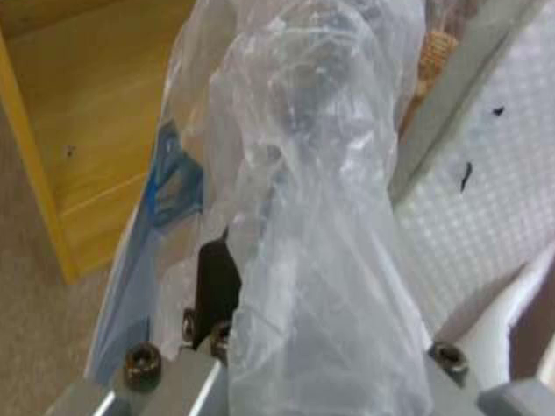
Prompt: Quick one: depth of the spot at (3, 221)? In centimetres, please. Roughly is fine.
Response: 50

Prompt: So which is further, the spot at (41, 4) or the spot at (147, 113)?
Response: spot at (41, 4)

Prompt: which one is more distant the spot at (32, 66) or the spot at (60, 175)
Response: spot at (32, 66)

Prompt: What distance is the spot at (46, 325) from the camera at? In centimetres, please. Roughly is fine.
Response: 44

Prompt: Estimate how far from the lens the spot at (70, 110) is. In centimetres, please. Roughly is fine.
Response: 50

